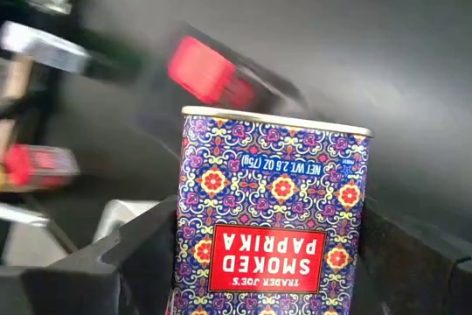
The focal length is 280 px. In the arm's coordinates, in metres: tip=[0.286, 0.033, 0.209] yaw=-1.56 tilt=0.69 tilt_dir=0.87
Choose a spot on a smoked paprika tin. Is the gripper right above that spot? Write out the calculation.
Smoked paprika tin: at (269, 222)
Where the gripper would land: (267, 207)
Error right in the image ≈ 0.010 m
Error up in the image ≈ -0.003 m
Image right, in the arm's axes = (cos(yaw), sin(yaw)) = (cos(-1.56), sin(-1.56)) = (0.011, -1.000)
Image up, in the arm's axes = (-sin(yaw), cos(yaw)) = (1.000, 0.011)
Move = error right × image right + error up × image up = 0.010 × (0.011, -1.000) + (-0.003) × (1.000, 0.011) = (-0.003, -0.010) m
New position = tip + move = (0.286, 0.033) + (-0.003, -0.010) = (0.283, 0.023) m
Length of the move = √((-0.003)² + (-0.010)²) = 0.010 m
Lined up (within 0.02 m)? 0.010 < 0.02, so yes
